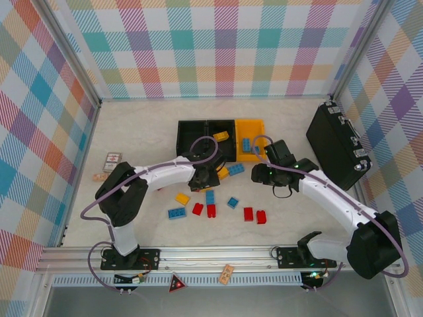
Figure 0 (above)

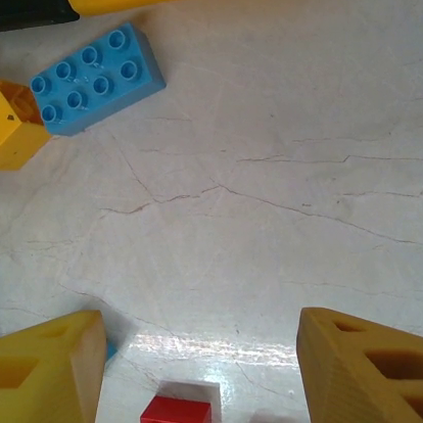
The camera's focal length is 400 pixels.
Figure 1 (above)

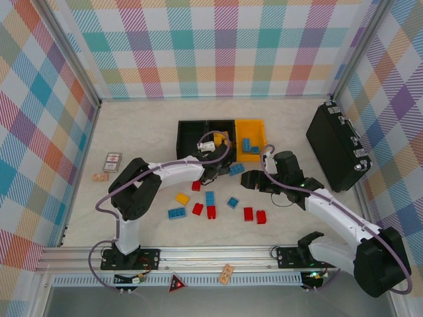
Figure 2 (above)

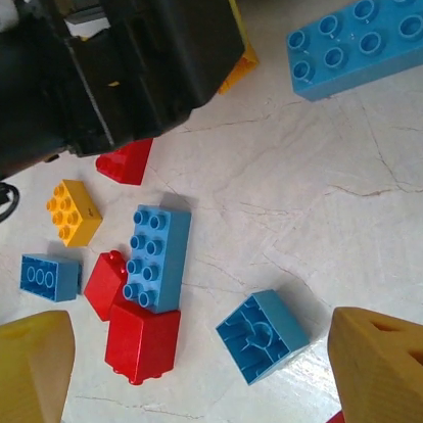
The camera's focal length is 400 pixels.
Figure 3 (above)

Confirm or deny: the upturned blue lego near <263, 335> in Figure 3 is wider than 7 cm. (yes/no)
No
